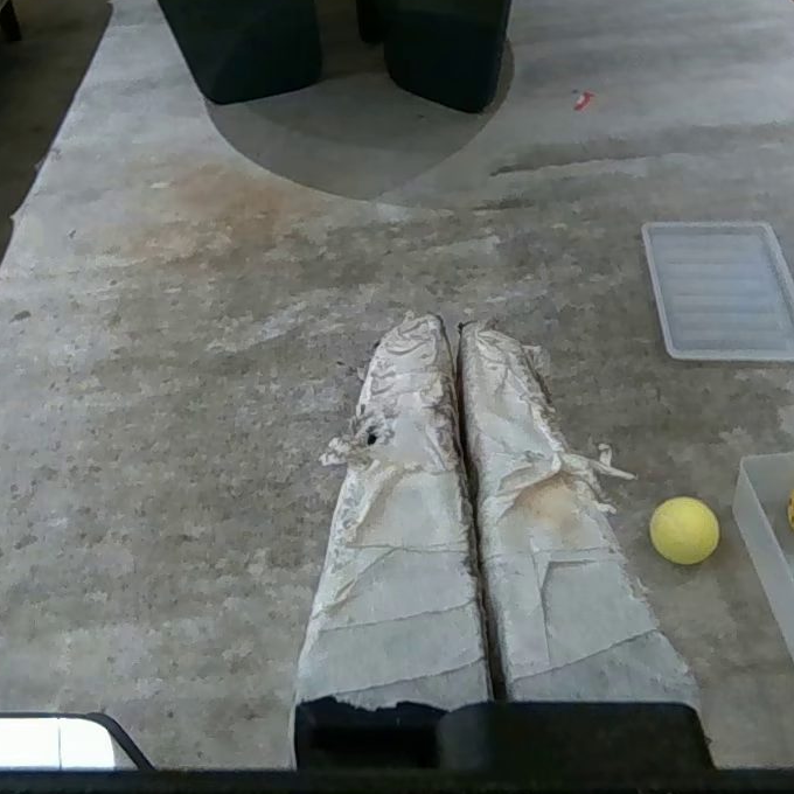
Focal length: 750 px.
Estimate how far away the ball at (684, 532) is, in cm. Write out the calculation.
Real size ≈ 6.7 cm
Opposite edges: (684, 496), (684, 564)
Apparent size = 564 − 496 = 68 px
Depth = focal length × real size ÷ apparent size = 750 × 6.7 ÷ 68 = 73.9 cm
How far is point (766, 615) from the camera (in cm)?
73.1
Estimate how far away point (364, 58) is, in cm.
154.8
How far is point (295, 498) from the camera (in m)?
0.868
